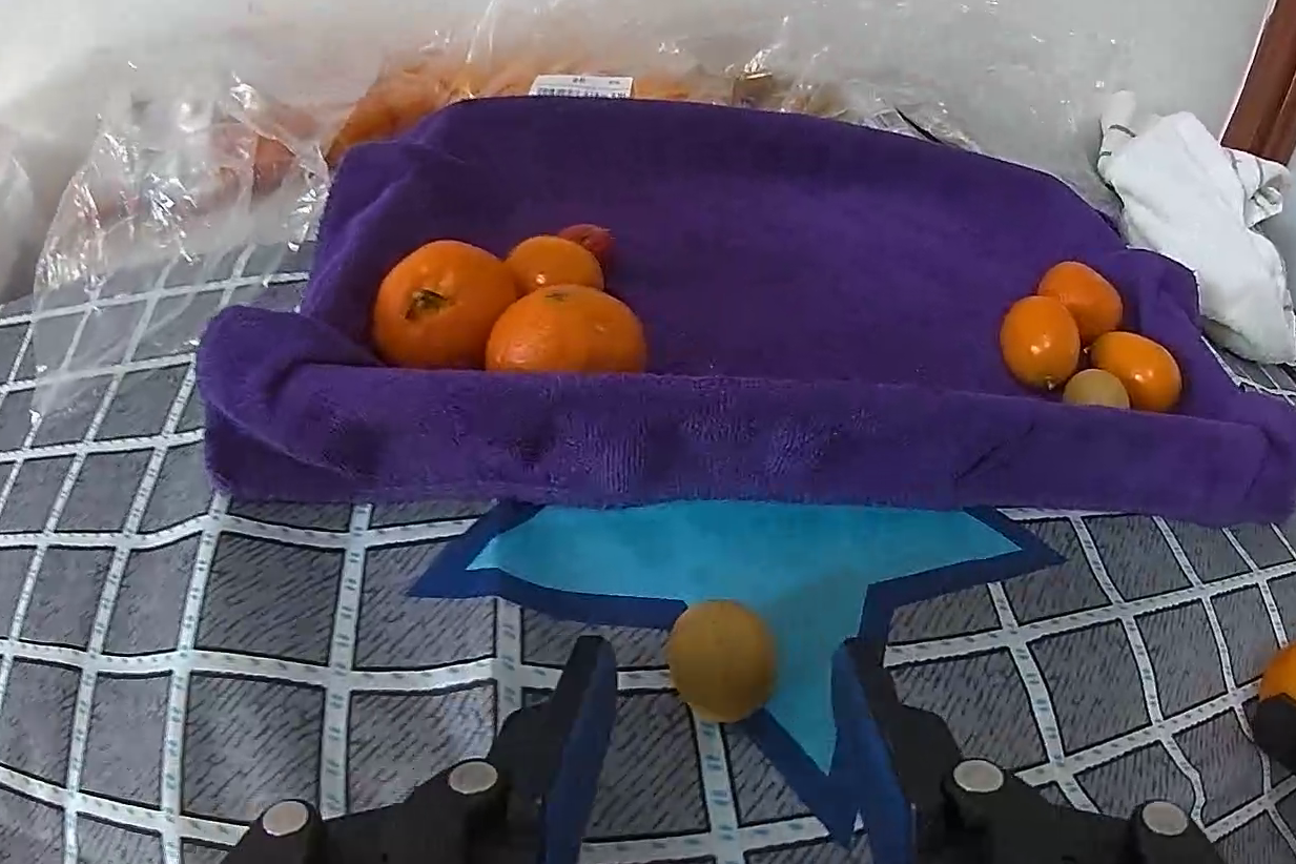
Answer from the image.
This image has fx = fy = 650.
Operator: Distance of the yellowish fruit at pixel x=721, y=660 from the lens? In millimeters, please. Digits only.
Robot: 125
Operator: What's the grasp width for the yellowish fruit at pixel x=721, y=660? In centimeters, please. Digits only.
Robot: 2
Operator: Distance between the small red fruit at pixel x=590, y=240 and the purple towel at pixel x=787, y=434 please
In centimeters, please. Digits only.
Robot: 11
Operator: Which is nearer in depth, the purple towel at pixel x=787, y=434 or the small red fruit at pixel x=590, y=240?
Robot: purple towel
